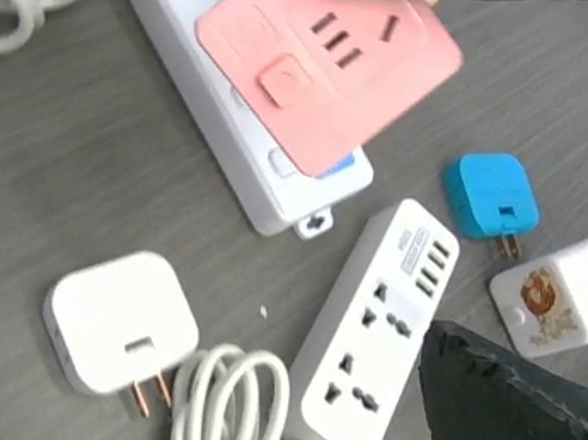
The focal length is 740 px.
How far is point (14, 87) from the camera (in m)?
0.373
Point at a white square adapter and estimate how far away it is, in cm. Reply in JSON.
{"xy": [118, 309], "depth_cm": 34.2}
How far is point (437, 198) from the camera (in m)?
0.489
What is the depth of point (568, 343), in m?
0.444
